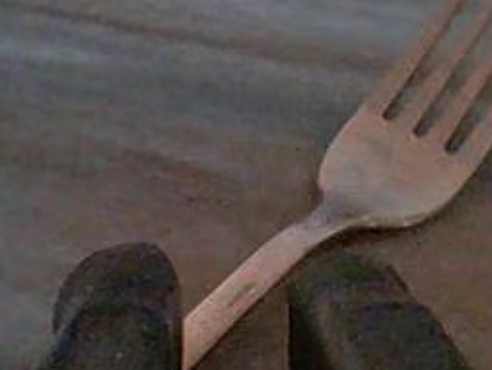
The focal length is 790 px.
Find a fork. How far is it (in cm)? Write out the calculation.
Position in the image: (415, 141)
Endpoints: (341, 129), (440, 208)
Size in pixels = sqrt((440 - 341)**2 + (208 - 129)**2) = 127 px
Real size ~ 2.4 cm
Distance from the camera = focal length * real size / size in pixels = 790 * 2.4 / 127 = 14.9 cm
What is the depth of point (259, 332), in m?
0.112
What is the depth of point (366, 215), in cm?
12.9
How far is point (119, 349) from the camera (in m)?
0.069
